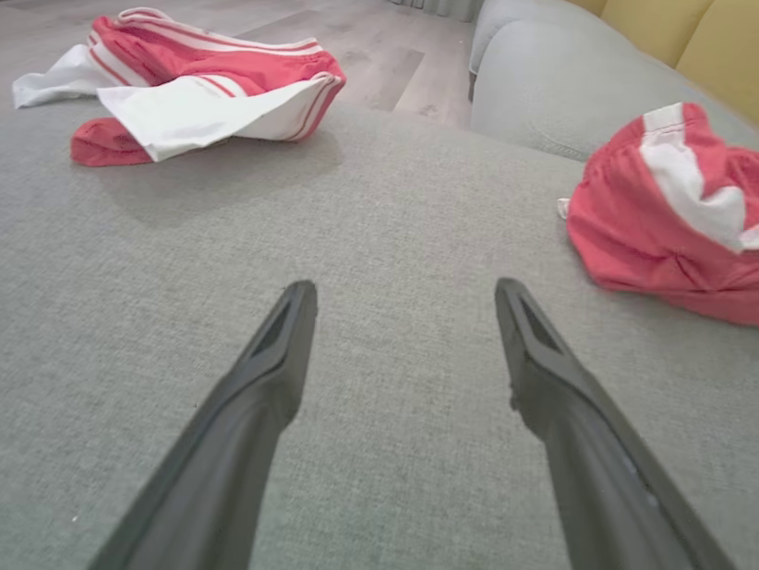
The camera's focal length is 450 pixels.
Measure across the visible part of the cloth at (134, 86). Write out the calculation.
Actual size ~ 25.5 cm
Opposite edges: (14, 104), (332, 57)
Apparent size = sqrt((332 - 14)**2 + (104 - 57)**2) = 321 px
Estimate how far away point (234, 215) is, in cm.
24.9
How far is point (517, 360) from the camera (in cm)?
8.8
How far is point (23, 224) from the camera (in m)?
0.218
